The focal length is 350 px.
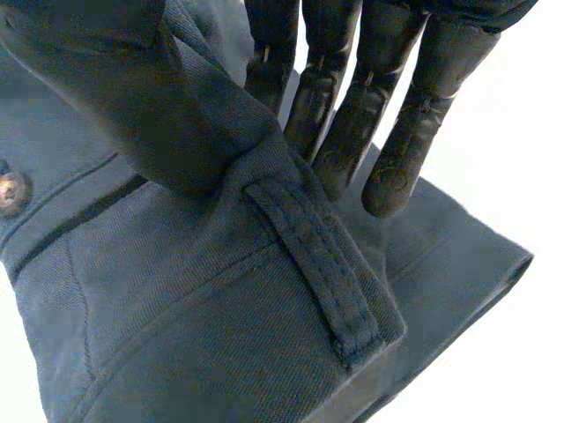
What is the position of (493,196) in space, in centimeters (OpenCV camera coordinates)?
(22.1, -1.3, 35.6)

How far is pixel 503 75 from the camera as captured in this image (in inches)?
20.59

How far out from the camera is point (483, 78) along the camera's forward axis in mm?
541

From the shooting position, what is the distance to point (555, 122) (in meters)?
0.502

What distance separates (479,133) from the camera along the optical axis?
0.540 metres

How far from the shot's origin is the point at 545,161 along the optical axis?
0.519 m

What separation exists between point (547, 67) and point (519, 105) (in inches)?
2.27

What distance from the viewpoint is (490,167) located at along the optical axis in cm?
42.1

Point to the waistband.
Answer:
[265, 168]

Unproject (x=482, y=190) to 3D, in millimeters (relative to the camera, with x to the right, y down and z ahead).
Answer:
(212, -19, 359)

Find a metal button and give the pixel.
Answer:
(11,189)

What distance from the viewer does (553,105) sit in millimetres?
497

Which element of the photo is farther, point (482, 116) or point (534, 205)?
point (482, 116)

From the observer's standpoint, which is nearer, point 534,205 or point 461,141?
point 534,205

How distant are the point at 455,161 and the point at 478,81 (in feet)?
0.775

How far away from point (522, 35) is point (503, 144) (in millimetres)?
154

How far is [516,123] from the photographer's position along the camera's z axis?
53.2 cm

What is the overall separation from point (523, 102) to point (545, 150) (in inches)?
3.15
